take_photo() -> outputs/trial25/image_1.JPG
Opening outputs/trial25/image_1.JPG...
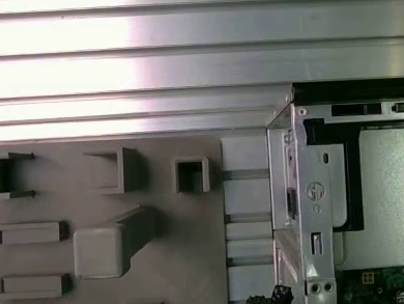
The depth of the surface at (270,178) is 0.370 m.
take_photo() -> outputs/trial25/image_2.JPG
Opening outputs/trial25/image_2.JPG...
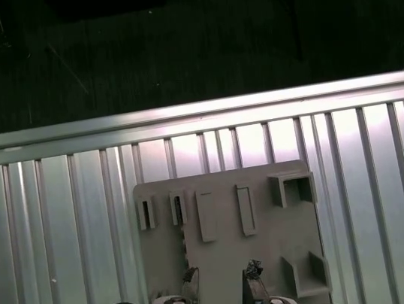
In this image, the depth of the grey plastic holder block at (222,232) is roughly 0.346 m.
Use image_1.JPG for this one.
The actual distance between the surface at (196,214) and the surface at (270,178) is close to 0.075 m.
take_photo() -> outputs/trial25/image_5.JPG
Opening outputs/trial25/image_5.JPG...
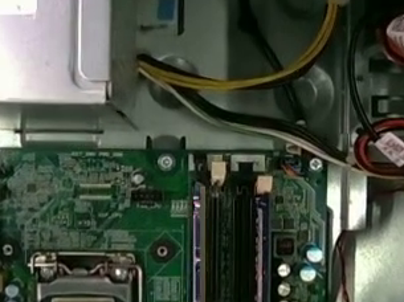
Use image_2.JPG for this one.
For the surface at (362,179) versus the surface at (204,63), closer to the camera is the surface at (362,179).
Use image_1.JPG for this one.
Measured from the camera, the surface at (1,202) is 0.389 m away.
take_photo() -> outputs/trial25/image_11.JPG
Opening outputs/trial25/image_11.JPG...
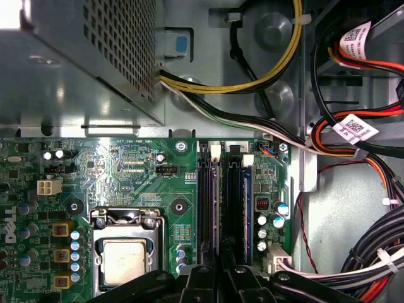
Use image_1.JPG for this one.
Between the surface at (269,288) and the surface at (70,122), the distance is 0.239 m.
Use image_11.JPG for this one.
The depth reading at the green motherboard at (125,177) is 0.178 m.
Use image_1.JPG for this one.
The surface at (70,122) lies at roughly 0.393 m from the camera.
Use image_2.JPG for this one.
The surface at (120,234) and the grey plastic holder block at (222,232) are 0.120 m apart.
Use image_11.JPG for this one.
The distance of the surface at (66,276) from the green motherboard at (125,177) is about 0.079 m.
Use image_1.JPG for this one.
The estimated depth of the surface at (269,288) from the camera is 0.373 m.
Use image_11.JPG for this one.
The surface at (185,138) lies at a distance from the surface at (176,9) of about 0.099 m.
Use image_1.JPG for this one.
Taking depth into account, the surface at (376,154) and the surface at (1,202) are 0.329 m apart.
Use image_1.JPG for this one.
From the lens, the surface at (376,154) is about 0.216 m away.
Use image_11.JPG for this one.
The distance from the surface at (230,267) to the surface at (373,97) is 0.164 m.
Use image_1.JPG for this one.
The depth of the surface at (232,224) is 0.378 m.
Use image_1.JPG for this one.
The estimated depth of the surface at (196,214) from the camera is 0.375 m.
